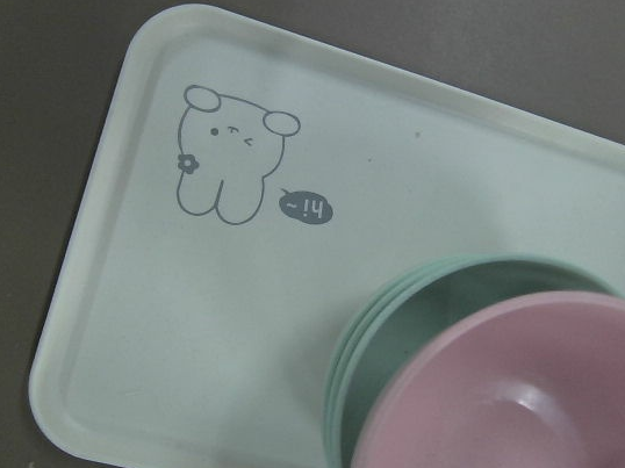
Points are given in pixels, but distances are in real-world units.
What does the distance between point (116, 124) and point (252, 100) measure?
67 millimetres

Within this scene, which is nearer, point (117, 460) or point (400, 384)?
point (400, 384)

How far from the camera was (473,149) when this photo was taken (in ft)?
0.966

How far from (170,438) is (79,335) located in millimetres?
67

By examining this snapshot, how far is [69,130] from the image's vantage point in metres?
0.263

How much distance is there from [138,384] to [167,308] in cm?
4.0

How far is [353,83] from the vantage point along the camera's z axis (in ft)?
0.933

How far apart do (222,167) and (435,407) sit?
15.1cm

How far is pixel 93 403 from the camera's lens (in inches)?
10.23

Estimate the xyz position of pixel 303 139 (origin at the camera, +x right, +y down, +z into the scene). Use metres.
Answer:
(-0.005, -0.049, 0.280)

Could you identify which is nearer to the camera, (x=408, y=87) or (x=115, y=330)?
(x=115, y=330)

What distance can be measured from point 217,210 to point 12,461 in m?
0.154

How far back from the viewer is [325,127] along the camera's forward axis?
0.282 meters

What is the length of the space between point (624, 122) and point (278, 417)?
25.5 cm

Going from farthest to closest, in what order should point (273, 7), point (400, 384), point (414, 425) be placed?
1. point (273, 7)
2. point (414, 425)
3. point (400, 384)

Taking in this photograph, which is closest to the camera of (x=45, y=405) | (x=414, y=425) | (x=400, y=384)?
(x=400, y=384)

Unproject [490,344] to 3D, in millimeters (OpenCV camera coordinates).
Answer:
(66, 41, 198)

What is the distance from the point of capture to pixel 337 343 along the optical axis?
0.913 ft

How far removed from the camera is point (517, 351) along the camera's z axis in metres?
0.201

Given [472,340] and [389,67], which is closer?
[472,340]

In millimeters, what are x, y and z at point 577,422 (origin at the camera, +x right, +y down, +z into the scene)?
(105, 74, 212)

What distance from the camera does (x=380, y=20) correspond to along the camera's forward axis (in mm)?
290

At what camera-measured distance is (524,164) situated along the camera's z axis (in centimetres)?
29.9
